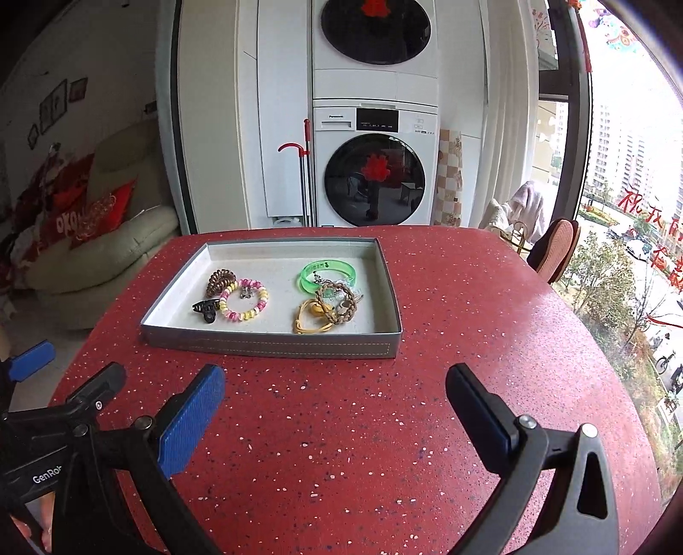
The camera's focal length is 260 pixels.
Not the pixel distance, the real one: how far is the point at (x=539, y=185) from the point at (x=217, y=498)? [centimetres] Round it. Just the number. 110
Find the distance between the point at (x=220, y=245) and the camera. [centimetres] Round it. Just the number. 41
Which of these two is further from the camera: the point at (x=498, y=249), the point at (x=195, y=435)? point at (x=498, y=249)
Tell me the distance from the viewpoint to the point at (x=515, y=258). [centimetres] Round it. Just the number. 43
